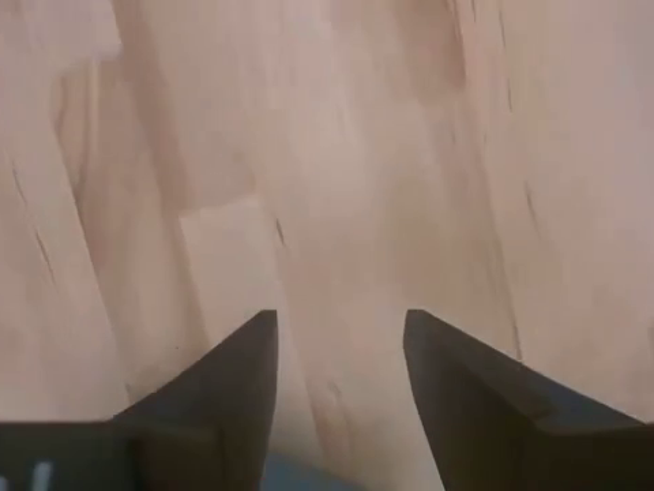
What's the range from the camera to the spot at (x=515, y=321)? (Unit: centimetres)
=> 18.1cm.
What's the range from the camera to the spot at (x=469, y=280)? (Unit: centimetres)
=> 18.2cm.
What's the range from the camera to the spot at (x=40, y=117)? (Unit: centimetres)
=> 20.5cm.
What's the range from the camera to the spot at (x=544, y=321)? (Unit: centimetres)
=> 17.9cm.
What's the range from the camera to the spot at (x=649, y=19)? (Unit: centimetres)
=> 16.2cm.
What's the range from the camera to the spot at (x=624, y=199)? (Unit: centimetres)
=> 17.0cm.
